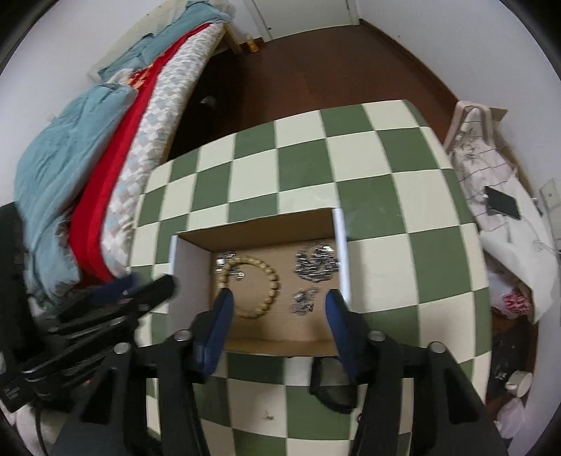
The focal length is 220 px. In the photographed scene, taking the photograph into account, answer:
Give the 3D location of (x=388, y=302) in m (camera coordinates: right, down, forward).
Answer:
(0.111, 0.065, 0.194)

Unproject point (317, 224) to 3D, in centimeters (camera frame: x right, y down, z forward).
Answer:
(3.6, -1.3, 20.1)

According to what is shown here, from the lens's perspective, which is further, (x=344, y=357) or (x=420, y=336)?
(x=420, y=336)

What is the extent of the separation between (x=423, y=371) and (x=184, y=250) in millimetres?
240

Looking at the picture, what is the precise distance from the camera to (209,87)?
1.294 m

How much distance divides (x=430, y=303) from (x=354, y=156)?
0.200 metres

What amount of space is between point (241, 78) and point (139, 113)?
1.029 meters

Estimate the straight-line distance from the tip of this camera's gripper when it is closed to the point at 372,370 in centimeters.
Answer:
7.6

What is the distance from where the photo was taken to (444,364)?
51 mm

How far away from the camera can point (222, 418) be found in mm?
202

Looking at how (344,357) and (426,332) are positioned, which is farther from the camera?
(426,332)

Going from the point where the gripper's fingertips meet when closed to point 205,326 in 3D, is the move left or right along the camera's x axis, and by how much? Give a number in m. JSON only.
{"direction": "left", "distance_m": 0.033}

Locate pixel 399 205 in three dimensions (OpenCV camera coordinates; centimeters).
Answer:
(13.8, -3.8, 22.0)

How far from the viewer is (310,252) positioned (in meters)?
0.235

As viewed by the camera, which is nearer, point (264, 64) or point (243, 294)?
point (243, 294)

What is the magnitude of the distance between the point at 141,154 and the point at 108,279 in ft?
1.058

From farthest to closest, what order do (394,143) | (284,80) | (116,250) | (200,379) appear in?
(284,80), (116,250), (394,143), (200,379)

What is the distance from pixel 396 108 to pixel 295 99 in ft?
2.815

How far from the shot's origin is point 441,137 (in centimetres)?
64.5

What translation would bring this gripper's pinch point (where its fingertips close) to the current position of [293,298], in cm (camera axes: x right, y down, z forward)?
(1.4, 2.8, 9.8)

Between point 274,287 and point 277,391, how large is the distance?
0.122m

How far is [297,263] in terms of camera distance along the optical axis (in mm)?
236

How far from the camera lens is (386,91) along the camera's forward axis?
0.797 m

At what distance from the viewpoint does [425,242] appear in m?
0.197

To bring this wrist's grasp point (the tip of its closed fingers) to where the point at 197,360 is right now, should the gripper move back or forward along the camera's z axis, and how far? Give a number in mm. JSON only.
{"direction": "back", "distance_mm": 62}

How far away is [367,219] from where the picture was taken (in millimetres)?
228

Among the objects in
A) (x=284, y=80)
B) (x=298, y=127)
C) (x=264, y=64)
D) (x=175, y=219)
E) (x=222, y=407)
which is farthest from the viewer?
(x=264, y=64)
